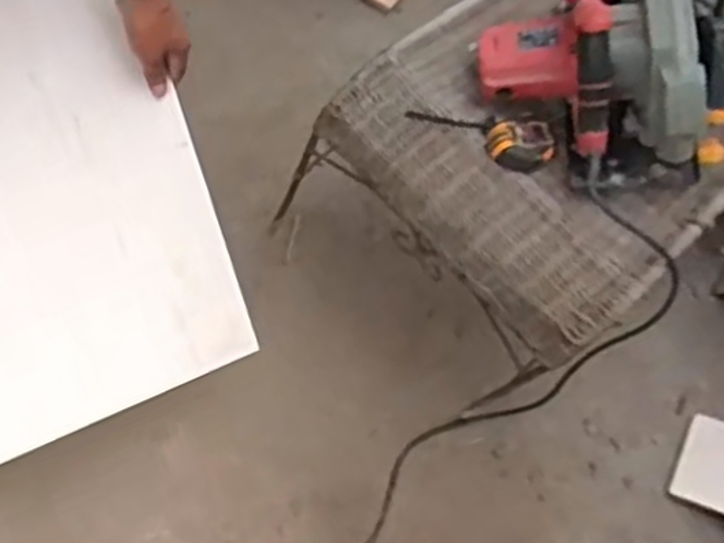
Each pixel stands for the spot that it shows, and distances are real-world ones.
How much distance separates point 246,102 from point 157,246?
25.14 inches

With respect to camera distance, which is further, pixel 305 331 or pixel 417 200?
pixel 305 331

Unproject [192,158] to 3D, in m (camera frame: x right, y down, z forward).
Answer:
(-0.201, -0.133, 1.042)

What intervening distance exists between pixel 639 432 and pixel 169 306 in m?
0.894

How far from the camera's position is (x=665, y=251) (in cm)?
118.5

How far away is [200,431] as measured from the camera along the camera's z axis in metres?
1.381

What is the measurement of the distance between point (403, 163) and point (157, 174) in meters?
0.326

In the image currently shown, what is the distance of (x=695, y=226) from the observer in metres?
1.230

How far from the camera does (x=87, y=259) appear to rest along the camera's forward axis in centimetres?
102.1

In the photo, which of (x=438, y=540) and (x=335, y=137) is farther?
(x=438, y=540)

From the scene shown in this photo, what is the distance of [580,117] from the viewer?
1.128m

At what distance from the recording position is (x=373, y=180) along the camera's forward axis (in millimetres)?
1228

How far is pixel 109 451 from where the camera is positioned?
132.2 centimetres

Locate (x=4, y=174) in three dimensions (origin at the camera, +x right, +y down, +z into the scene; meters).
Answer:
(-0.405, -0.110, 0.960)

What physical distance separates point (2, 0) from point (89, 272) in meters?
0.326

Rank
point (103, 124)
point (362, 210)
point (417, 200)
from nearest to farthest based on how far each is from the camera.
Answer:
1. point (103, 124)
2. point (417, 200)
3. point (362, 210)

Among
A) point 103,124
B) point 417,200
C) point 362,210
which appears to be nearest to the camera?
point 103,124

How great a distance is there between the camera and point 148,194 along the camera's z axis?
1.023m

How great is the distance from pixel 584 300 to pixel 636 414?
0.560m

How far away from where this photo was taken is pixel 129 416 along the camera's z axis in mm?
1347

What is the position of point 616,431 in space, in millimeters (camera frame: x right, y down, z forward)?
(386, 254, 1598)

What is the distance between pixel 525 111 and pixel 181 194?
0.461 m
